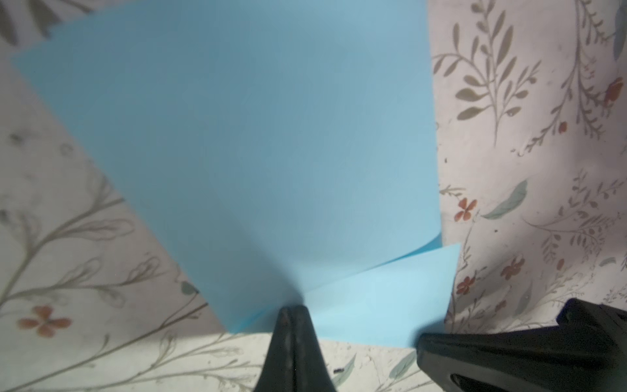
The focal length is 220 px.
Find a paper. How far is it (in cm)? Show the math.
Location: (308, 202)
Edges: (103, 171), (435, 148)
Apparent size = sqrt((435 - 103)^2 + (171 - 148)^2) = 333 px
Real size ≈ 11.2 cm
Depth = focal length * real size / apparent size = 220 * 11.2 / 333 = 7.4 cm
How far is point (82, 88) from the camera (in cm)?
5.4
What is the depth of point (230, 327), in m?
0.09
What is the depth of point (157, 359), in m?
0.09
